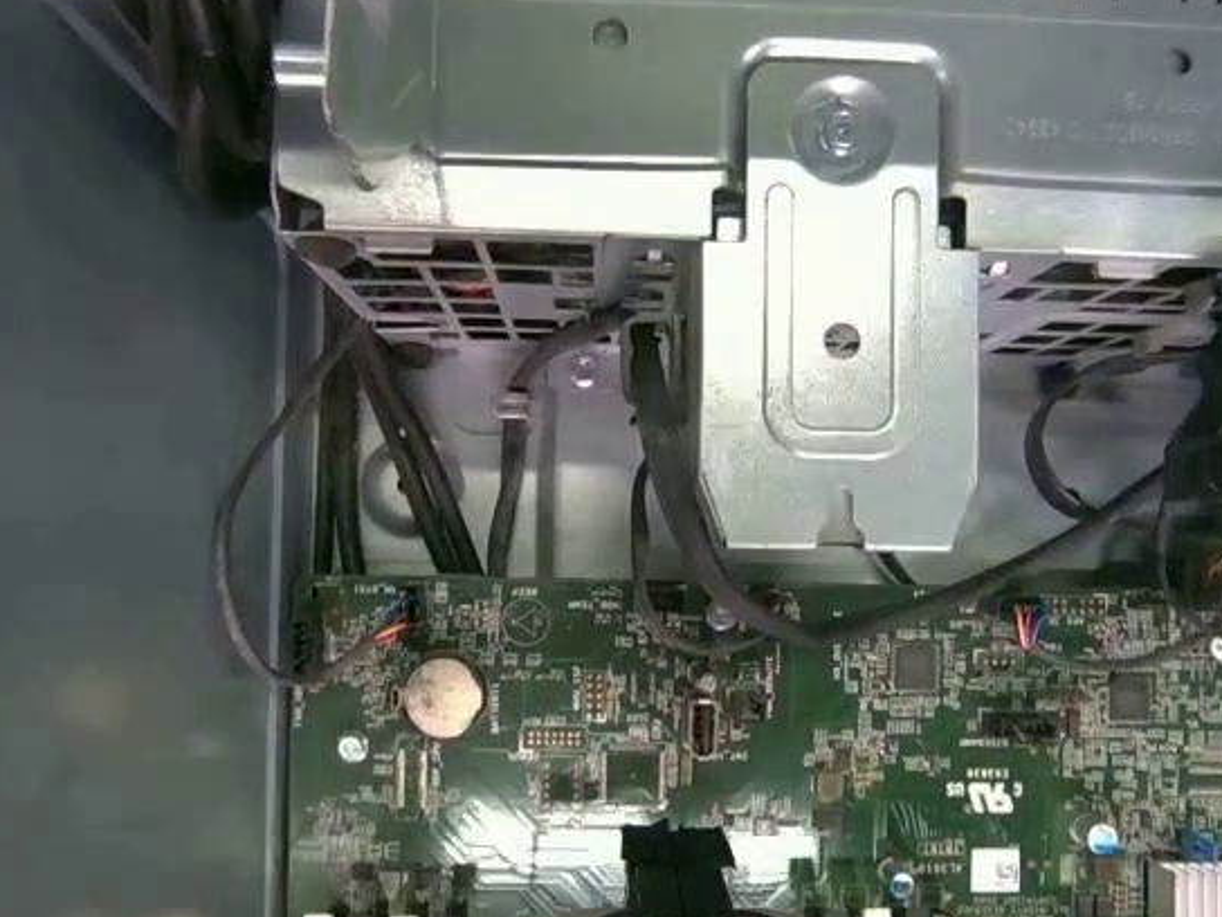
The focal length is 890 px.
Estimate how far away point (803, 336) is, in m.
0.153
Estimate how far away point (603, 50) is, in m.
0.154
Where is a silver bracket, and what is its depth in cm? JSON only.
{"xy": [841, 304], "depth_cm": 15.4}
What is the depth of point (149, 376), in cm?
16.0
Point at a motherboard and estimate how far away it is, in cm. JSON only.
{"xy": [1061, 810], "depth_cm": 23.8}
